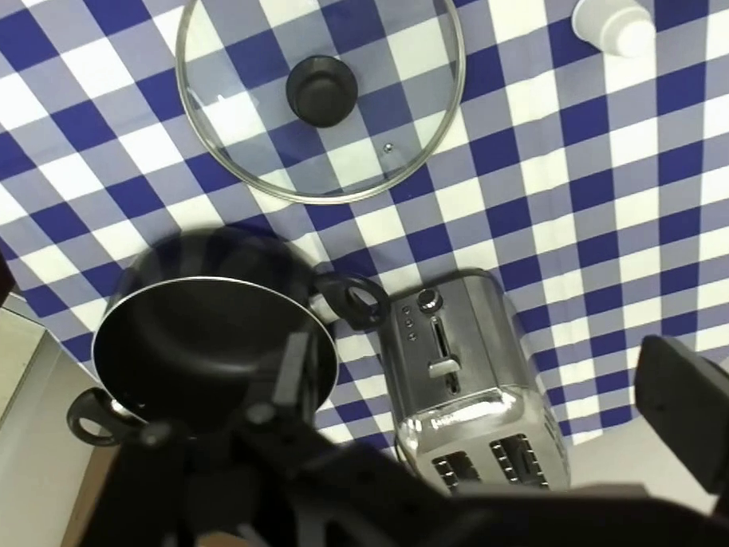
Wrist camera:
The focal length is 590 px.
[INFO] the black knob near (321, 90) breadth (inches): 2
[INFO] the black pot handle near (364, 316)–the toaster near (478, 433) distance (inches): 6
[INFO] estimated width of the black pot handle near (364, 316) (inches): 3
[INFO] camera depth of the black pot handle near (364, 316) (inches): 22
